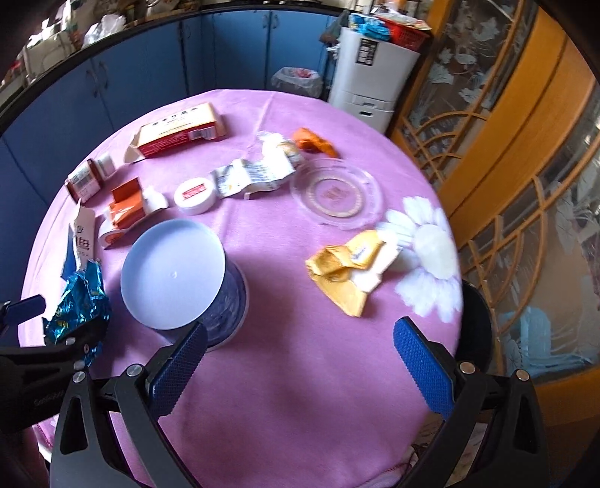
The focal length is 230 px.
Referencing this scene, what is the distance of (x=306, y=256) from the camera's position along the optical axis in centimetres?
18.6

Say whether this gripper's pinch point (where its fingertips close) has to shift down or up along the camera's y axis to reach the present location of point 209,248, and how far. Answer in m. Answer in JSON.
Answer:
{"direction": "up", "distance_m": 0.040}

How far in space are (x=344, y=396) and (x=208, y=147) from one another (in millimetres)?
288

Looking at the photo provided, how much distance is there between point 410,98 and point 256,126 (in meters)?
1.08

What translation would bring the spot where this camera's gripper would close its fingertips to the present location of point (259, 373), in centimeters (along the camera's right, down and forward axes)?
(-2.9, 4.4, 1.0)

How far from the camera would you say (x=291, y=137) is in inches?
10.16

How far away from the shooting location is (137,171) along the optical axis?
0.21 metres

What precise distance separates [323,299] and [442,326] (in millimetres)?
111

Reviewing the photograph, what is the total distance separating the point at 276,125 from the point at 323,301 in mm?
232

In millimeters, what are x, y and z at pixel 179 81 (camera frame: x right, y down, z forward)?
(-664, -945, 850)

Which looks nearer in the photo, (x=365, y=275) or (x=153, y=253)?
(x=153, y=253)

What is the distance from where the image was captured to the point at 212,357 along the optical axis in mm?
140

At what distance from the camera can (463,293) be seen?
35.8 centimetres

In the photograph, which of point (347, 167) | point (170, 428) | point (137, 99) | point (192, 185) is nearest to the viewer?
point (170, 428)

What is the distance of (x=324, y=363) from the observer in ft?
0.48

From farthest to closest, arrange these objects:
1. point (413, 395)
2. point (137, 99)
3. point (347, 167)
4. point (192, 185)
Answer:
1. point (137, 99)
2. point (347, 167)
3. point (192, 185)
4. point (413, 395)

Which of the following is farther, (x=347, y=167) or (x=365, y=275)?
(x=347, y=167)

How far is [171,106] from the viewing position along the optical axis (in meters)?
0.29

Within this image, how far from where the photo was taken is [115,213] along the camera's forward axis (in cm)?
15.1

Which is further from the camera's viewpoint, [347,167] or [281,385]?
[347,167]

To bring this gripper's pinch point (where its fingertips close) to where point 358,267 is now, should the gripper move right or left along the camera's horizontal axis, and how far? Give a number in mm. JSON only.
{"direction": "right", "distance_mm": 43}

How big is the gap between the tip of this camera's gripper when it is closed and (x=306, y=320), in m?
0.03

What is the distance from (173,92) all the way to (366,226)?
126.5 centimetres

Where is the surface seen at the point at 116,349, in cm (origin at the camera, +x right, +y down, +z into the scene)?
(-14.8, 7.6, 12.8)

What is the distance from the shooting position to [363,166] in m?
0.25

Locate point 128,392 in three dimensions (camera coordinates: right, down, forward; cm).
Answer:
(-5.6, 4.4, 4.8)

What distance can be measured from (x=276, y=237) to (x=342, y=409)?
0.476ft
